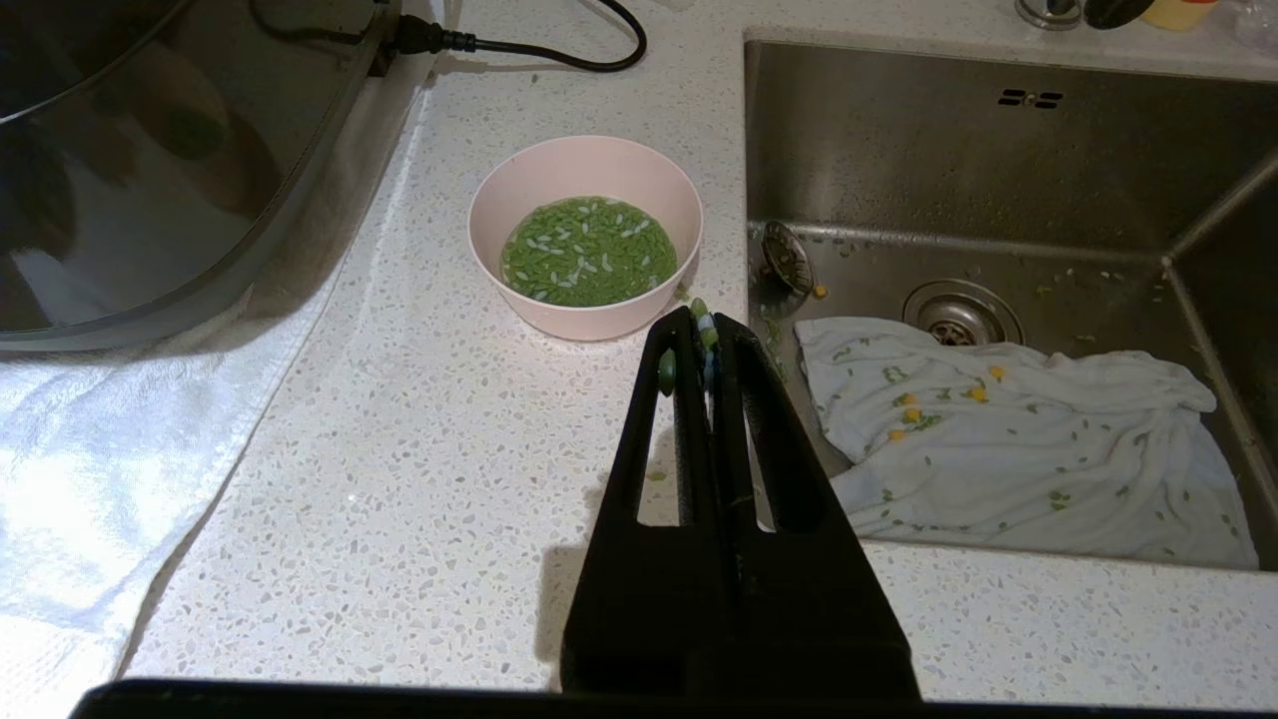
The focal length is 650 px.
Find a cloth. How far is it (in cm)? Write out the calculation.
Pixel: (1017, 438)
Opposite edges: (819, 424), (1225, 458)
Apparent size = √((1225 - 819)² + (458 - 424)²) = 407 px
True size ≈ 35.9 cm
Distance from the camera = focal length × true size / apparent size = 650 × 35.9 / 407 = 57.3 cm
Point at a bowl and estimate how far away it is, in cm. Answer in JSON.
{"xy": [590, 322], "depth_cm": 31.5}
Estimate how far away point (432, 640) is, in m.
0.270
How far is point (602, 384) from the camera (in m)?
0.333
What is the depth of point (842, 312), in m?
0.625
